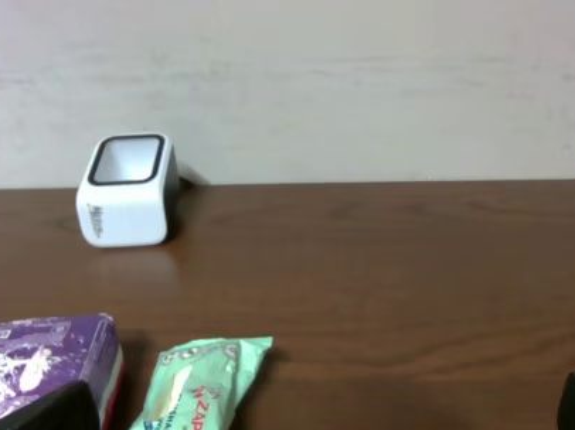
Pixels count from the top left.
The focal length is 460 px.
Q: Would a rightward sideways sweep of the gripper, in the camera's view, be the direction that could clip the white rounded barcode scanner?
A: no
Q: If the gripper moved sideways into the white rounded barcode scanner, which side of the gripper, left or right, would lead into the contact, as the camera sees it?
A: left
